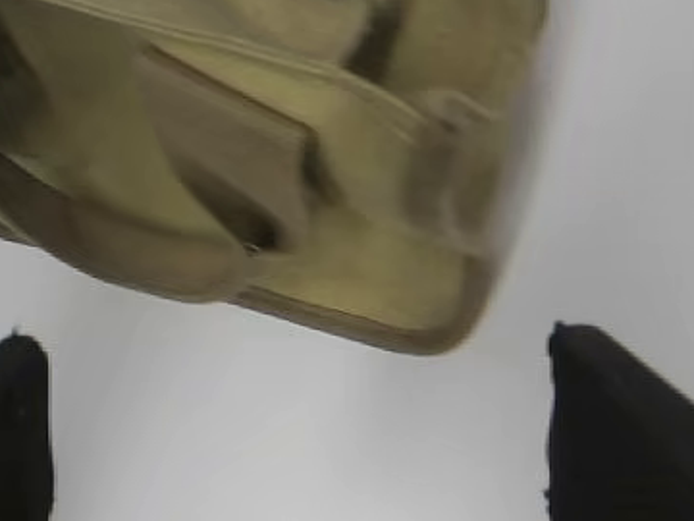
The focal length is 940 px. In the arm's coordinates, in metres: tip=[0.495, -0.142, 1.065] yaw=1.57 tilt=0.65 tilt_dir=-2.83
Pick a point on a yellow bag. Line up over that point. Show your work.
Yellow bag: pixel (172, 72)
Going straight down, the gripper lands at: (444, 392)
Error right in the picture ≈ -0.059 m
Error up in the picture ≈ 0.088 m
Picture right, in the arm's axes = (cos(yaw), sin(yaw)) = (cos(1.57), sin(1.57)) = (0.001, 1.000)
Picture up, in the arm's axes = (-sin(yaw), cos(yaw)) = (-1.000, 0.001)
Move = error right · picture right + error up · picture up = -0.059 · (0.001, 1.000) + 0.088 · (-1.000, 0.001) = (-0.088, -0.059) m
Target = tip + move = (0.495, -0.142) + (-0.088, -0.059) = (0.407, -0.201) m
Length of the move = √((-0.088)² + (-0.059)²) = 0.106 m
Lined up before the move (within 0.02 m)? 0.106 ≥ 0.02, so no
